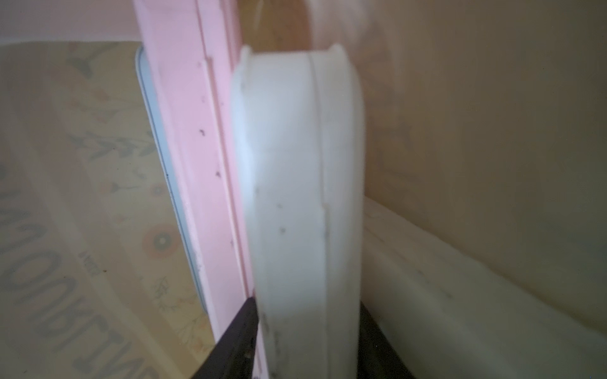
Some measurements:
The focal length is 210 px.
farther target (the white pencil case near x=295, y=164, the flat pink case near x=194, y=148): The flat pink case
the white pencil case near x=295, y=164 to the flat pink case near x=194, y=148 straight line: 4.4 centimetres
spatial distance the surface at x=380, y=348 to the surface at x=190, y=125: 9.1 centimetres
